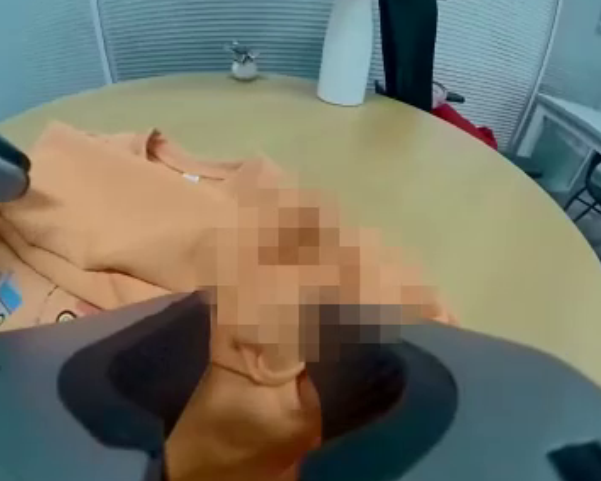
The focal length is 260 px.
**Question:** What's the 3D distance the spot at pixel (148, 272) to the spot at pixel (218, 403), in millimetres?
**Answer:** Around 87 millimetres.

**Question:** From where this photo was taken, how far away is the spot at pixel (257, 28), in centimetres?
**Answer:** 73.9 centimetres from the camera.

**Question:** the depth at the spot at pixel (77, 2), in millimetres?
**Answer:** 477 millimetres, roughly.

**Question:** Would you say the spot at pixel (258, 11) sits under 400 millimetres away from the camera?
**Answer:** nope

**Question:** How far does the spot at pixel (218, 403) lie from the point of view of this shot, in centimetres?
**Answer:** Maybe 12.4 centimetres.

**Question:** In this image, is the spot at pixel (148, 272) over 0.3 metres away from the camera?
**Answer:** nope

